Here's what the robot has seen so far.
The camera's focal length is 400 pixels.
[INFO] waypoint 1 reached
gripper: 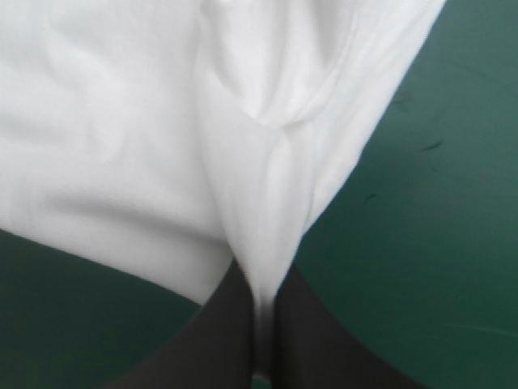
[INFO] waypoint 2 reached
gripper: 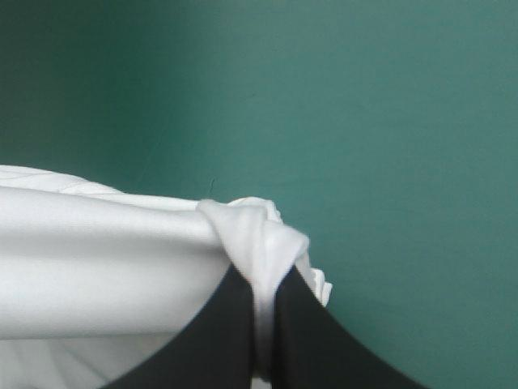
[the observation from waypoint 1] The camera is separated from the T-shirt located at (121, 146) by 17.0 cm.
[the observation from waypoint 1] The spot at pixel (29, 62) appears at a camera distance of 16.8 cm.
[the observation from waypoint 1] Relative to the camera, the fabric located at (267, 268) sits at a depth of 10.6 cm.
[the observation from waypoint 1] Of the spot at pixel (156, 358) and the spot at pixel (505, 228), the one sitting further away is the spot at pixel (505, 228).
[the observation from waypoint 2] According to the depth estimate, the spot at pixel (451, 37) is 25.5 cm from the camera.
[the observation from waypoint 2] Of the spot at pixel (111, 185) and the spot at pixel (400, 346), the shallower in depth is the spot at pixel (400, 346).
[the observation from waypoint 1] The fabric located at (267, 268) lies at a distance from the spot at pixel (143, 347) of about 13.5 cm.
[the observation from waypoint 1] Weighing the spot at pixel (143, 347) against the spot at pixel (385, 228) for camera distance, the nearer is the spot at pixel (385, 228).
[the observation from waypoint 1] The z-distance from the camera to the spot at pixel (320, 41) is 14.5 cm.
